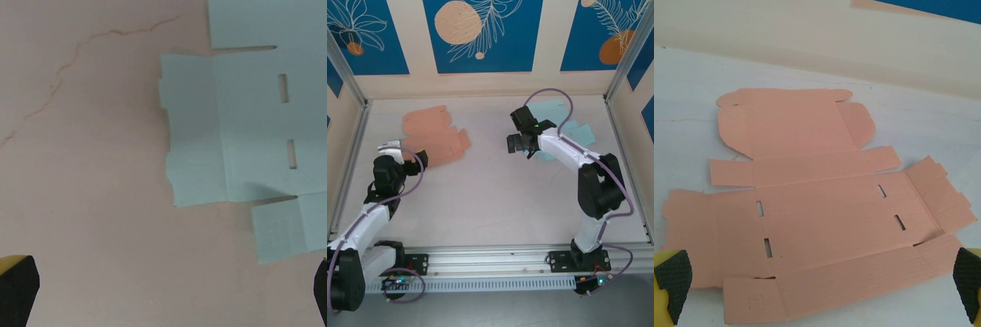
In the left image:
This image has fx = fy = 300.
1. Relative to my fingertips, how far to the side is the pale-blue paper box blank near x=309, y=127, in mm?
From here, 92 millimeters to the right.
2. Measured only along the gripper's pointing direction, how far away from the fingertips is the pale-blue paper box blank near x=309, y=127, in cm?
Roughly 12.4 centimeters ahead of the tips.
